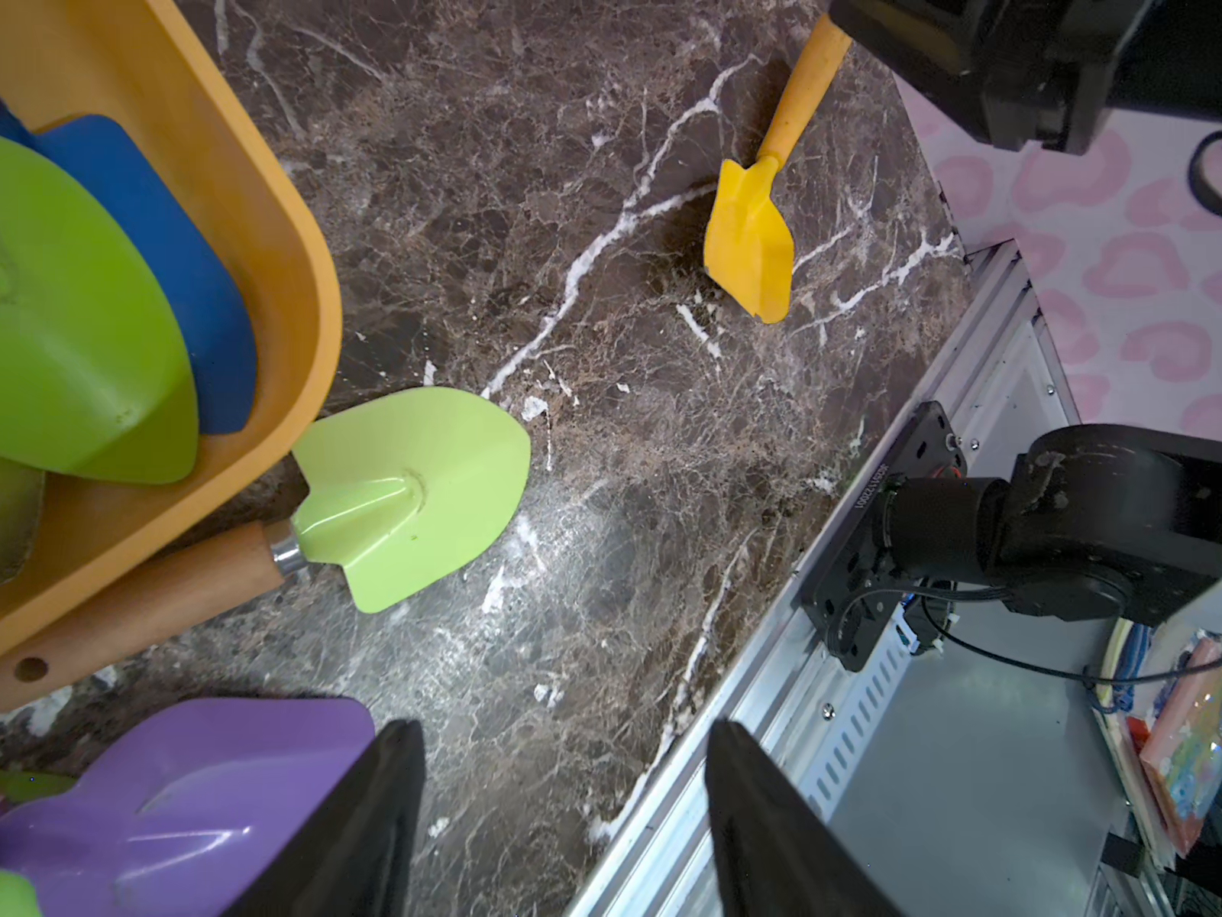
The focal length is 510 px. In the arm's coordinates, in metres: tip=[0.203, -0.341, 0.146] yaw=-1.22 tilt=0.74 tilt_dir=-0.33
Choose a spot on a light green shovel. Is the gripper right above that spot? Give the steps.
Light green shovel: pixel (415, 466)
Going straight down, the gripper lands at: (401, 611)
Offset right in the image ~ 0.001 m
Offset up in the image ~ 0.056 m
Image right, in the arm's axes = (cos(yaw), sin(yaw)) = (cos(-1.22), sin(-1.22)) = (0.344, -0.939)
Image up, in the arm's axes = (-sin(yaw), cos(yaw)) = (0.939, 0.344)
Move = offset right * image right + offset up * image up = 0.001 * (0.344, -0.939) + 0.056 * (0.939, 0.344) = (0.053, 0.018) m
Goal = tip + move = (0.203, -0.341) + (0.053, 0.018) = (0.256, -0.323) m
Length of the move = sqrt(0.053**2 + 0.018**2) = 0.056 m
Lined up (within 0.02 m)? 0.056 >= 0.02, so no
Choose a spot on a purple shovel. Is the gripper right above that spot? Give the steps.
Purple shovel: pixel (176, 819)
Going straight down, the gripper lands at: (401, 611)
Offset right in the image ~ -0.071 m
Offset up in the image ~ -0.048 m
Image right, in the arm's axes = (cos(yaw), sin(yaw)) = (cos(-1.22), sin(-1.22)) = (0.344, -0.939)
Image up, in the arm's axes = (-sin(yaw), cos(yaw)) = (0.939, 0.344)
Move = offset right * image right + offset up * image up = -0.071 * (0.344, -0.939) + (-0.048) * (0.939, 0.344) = (-0.069, 0.050) m
Goal = tip + move = (0.203, -0.341) + (-0.069, 0.050) = (0.134, -0.291) m
Length of the move = sqrt((-0.069)**2 + 0.050**2) = 0.085 m
Lined up (within 0.02 m)? 0.085 >= 0.02, so no
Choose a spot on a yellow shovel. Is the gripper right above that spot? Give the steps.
Yellow shovel: pixel (751, 243)
Going straight down, the gripper lands at: (401, 611)
Offset right in the image ~ 0.191 m
Offset up in the image ~ 0.184 m
Image right, in the arm's axes = (cos(yaw), sin(yaw)) = (cos(-1.22), sin(-1.22)) = (0.344, -0.939)
Image up, in the arm's axes = (-sin(yaw), cos(yaw)) = (0.939, 0.344)
Move = offset right * image right + offset up * image up = 0.191 * (0.344, -0.939) + 0.184 * (0.939, 0.344) = (0.238, -0.116) m
Goal = tip + move = (0.203, -0.341) + (0.238, -0.116) = (0.441, -0.457) m
Length of the move = sqrt(0.238**2 + (-0.116)**2) = 0.265 m
Lined up (within 0.02 m)? 0.265 >= 0.02, so no
